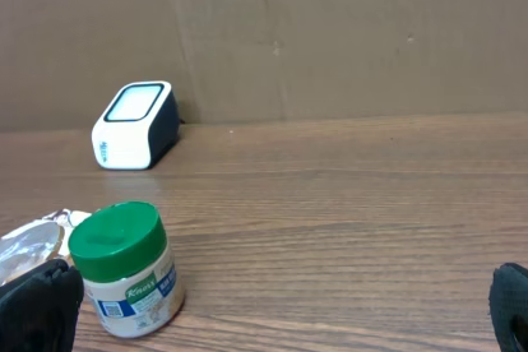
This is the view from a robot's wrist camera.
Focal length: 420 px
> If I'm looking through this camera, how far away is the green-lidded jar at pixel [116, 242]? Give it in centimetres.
29.0 cm
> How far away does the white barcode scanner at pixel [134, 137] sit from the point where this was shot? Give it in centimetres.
55.6 cm
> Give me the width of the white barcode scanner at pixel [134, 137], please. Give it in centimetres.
11.5 cm
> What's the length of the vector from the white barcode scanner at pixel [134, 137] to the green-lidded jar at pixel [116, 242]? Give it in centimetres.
29.0 cm
